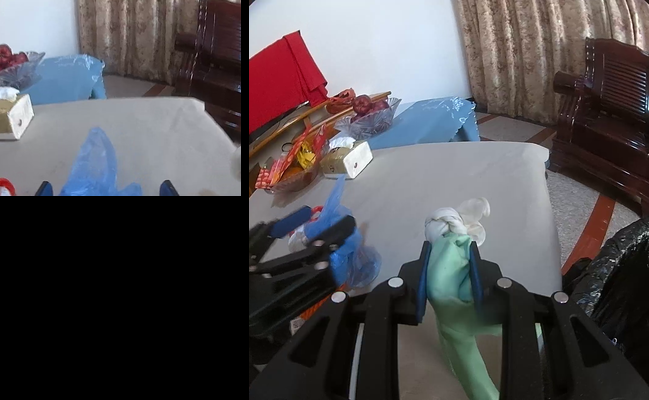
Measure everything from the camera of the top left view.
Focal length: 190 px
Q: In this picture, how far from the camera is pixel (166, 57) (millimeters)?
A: Around 1880 millimeters.
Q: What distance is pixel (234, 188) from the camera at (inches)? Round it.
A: 7 inches, roughly.
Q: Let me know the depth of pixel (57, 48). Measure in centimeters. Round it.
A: 215 centimeters, roughly.
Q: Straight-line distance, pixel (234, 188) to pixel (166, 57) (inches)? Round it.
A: I get 71 inches.
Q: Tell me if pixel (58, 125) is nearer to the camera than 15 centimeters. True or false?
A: false
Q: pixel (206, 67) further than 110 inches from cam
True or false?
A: false
